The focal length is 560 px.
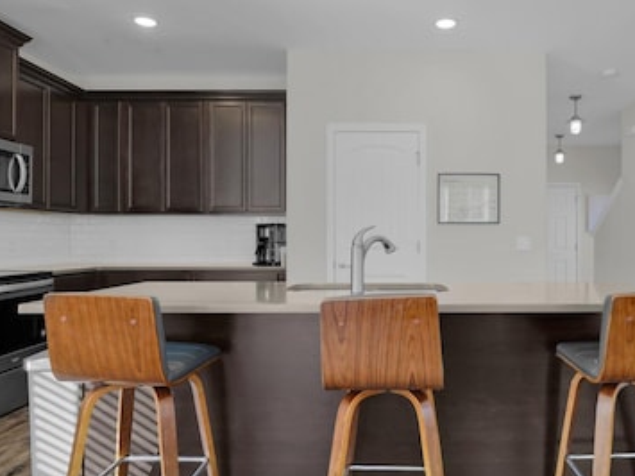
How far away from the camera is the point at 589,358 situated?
5.76ft

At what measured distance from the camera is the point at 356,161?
4.48 meters

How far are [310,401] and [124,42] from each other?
3.48 metres

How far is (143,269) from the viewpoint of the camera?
16.3ft

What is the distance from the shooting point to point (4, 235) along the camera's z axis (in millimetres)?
4801

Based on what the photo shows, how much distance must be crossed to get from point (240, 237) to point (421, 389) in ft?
13.3

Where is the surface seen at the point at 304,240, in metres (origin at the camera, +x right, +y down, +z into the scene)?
(-0.08, 0.02, 4.53)

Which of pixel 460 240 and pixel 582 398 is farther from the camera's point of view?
pixel 460 240

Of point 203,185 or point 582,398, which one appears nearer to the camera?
point 582,398

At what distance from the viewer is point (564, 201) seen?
8.72 metres

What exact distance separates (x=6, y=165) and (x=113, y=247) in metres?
1.68

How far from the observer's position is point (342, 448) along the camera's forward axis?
168 centimetres

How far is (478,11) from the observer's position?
360 centimetres

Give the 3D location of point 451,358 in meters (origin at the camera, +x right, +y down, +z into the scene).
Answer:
(0.52, 0.47, 2.12)

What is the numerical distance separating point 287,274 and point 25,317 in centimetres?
178

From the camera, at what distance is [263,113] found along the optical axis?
5.13 m

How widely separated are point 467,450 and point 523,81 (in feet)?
10.5

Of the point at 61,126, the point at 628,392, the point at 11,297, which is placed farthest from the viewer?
the point at 61,126

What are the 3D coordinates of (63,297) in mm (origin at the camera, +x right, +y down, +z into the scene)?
(-749, 180, 1819)

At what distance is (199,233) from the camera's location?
5.60 metres

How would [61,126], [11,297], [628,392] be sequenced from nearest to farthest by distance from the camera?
1. [628,392]
2. [11,297]
3. [61,126]

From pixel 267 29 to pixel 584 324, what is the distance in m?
3.07
